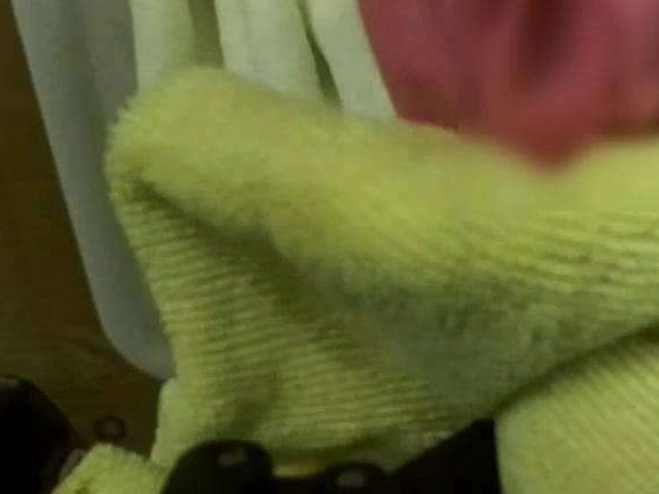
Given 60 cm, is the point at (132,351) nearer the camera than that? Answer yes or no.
yes
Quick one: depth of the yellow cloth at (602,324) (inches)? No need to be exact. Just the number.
4
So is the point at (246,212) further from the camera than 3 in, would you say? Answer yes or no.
yes
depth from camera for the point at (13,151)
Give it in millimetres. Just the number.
714
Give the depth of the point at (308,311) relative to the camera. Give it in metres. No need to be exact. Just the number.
0.13
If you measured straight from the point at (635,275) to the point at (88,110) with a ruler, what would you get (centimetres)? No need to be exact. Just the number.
28
